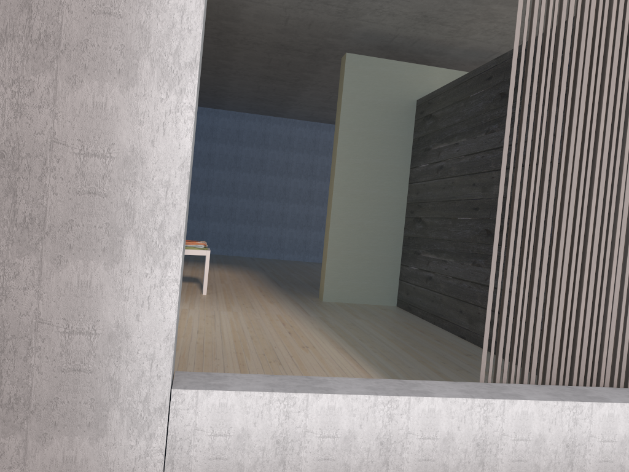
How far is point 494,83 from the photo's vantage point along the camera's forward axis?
408 centimetres

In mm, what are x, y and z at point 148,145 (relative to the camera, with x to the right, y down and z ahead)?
(-470, -256, 1547)

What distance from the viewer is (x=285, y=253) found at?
10.8m

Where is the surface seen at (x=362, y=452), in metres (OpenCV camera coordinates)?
(0.15, 0.68, 1.72)

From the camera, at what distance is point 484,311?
3934mm

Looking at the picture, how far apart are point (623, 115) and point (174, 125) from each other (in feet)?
5.49

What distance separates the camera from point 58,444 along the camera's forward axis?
60.3 inches

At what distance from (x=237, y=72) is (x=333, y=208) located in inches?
124

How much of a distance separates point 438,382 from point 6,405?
136 centimetres

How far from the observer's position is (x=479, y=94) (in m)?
4.30

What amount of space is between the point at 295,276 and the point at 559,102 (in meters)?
5.96

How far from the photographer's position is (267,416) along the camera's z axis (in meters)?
1.65

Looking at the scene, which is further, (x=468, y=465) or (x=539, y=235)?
(x=539, y=235)

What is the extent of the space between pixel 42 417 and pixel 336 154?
431cm

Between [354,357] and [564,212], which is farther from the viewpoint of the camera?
[354,357]

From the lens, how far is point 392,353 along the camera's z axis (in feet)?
11.4

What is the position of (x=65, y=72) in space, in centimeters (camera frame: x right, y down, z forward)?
(-68, -45, 150)

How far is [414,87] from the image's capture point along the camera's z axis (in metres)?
5.62

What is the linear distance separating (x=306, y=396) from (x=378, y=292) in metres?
4.02

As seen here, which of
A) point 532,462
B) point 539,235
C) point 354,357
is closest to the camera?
point 532,462

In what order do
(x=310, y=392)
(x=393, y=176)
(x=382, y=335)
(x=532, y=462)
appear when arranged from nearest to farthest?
(x=310, y=392) → (x=532, y=462) → (x=382, y=335) → (x=393, y=176)

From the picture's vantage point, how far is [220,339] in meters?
3.42

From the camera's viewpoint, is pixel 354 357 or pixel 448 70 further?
pixel 448 70
